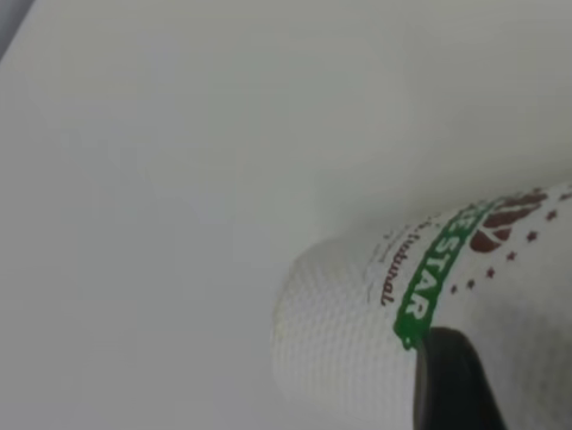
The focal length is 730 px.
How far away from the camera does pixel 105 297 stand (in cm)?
38.1

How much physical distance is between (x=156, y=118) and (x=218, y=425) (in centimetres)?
14.4

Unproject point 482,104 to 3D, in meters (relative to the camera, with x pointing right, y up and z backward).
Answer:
(0.063, 0.035, -0.233)

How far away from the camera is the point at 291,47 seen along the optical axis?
11.12 inches

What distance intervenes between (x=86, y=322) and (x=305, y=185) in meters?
0.174

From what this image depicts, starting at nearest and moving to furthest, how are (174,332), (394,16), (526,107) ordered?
1. (526,107)
2. (394,16)
3. (174,332)

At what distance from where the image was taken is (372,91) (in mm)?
260

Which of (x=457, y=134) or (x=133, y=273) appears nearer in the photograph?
(x=457, y=134)

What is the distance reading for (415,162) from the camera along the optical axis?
0.823 ft

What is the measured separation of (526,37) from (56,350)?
31.2 centimetres

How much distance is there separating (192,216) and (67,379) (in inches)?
5.80

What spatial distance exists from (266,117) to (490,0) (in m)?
0.102

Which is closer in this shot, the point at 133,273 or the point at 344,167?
the point at 344,167

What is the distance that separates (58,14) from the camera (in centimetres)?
38.5

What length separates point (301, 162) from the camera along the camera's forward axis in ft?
0.935

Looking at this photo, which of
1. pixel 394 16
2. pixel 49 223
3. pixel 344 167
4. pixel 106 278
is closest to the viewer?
pixel 394 16

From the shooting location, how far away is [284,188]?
0.292 meters

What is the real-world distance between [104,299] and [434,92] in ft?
0.715

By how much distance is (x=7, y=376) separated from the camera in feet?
1.507

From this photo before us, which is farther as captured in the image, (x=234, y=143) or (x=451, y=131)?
(x=234, y=143)

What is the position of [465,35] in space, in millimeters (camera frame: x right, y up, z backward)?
(58, 58, -234)

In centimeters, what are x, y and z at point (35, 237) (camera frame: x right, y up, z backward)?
(-14.3, -1.3, -42.2)

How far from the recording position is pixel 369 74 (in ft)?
0.853
